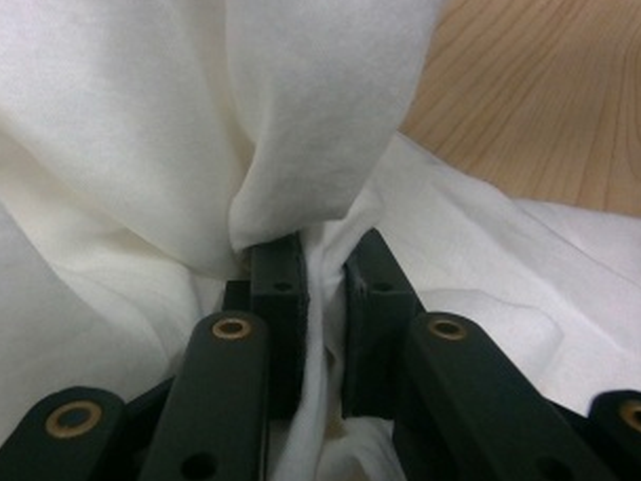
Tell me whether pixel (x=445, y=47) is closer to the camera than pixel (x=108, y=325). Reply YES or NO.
NO

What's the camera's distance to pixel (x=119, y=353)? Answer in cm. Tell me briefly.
It's 10.5 cm away.

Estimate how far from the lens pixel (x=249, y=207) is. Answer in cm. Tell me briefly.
I'd estimate 10.2 cm.

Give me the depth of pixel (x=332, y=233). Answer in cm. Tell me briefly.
About 10.4 cm.

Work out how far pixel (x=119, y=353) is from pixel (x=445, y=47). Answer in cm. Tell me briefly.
Straight line: 18.0 cm.

